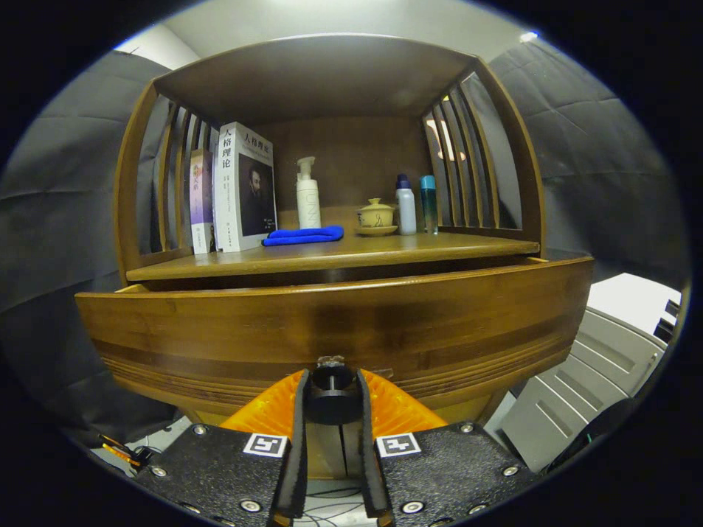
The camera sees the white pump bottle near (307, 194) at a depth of 0.434 m.
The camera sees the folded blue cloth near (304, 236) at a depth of 0.406 m.
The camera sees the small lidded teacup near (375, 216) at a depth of 0.432 m.
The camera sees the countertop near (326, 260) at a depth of 0.219 m.
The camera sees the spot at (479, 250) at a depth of 0.227 m.
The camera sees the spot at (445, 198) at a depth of 0.499 m.
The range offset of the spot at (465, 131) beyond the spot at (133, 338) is 0.201 m.
